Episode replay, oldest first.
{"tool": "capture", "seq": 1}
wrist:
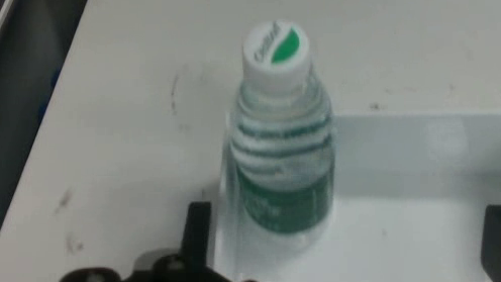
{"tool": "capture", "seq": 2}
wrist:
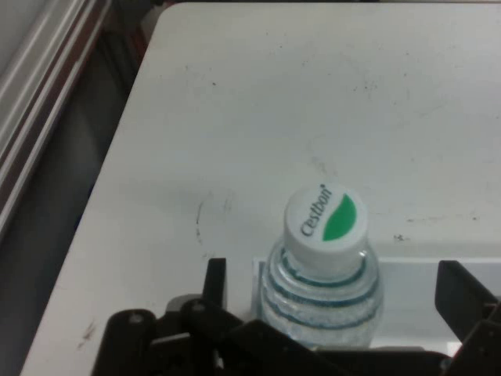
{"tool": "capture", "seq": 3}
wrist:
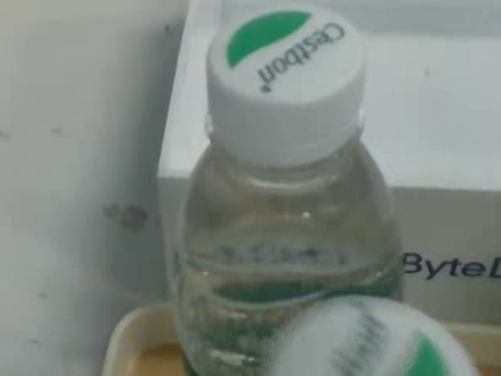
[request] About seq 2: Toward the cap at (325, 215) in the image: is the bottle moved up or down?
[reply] up
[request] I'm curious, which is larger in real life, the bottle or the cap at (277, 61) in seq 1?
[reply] bottle
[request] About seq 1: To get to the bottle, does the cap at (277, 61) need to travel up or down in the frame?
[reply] down
